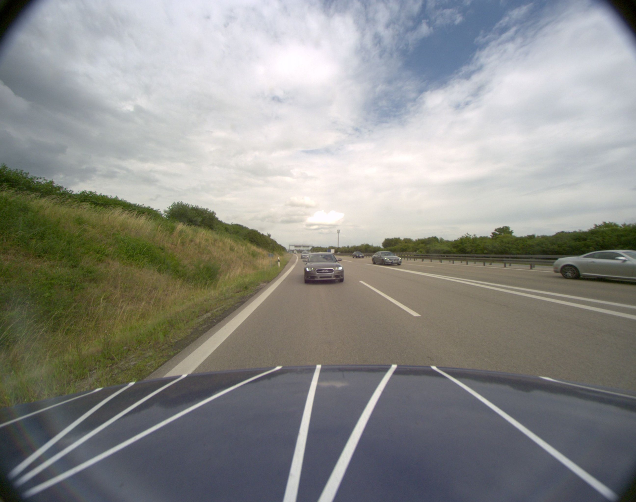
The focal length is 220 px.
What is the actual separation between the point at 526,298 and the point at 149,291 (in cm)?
1324

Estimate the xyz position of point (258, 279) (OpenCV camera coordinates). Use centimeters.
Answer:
(-352, 151, 1295)

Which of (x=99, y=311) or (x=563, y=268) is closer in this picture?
(x=99, y=311)

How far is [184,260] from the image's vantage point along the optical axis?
1190cm

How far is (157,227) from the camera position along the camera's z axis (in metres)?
16.4

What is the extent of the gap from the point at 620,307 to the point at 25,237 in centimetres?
1759

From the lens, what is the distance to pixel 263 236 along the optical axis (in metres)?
58.1

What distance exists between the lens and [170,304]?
26.7 feet

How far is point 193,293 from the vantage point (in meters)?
10.8

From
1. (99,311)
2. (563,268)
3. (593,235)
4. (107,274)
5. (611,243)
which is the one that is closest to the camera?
(99,311)

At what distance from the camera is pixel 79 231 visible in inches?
350

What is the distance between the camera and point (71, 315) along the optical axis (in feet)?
19.0

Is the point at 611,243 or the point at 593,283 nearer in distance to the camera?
the point at 593,283

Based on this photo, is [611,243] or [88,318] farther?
[611,243]

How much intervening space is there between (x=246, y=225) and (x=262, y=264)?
1931 inches

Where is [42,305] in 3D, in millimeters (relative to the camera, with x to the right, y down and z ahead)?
(-6970, 1316, 5620)

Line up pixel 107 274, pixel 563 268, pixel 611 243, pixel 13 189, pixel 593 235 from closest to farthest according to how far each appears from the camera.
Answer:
1. pixel 107 274
2. pixel 563 268
3. pixel 13 189
4. pixel 611 243
5. pixel 593 235

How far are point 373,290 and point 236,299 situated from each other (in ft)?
17.5

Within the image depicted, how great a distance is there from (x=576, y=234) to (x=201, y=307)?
4364 centimetres

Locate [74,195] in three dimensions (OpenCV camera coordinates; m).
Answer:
(-20.55, -4.90, 18.79)

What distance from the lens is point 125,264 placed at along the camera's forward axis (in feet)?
31.4

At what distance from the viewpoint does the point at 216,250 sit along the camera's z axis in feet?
67.9

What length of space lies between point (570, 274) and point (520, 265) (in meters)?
2.25
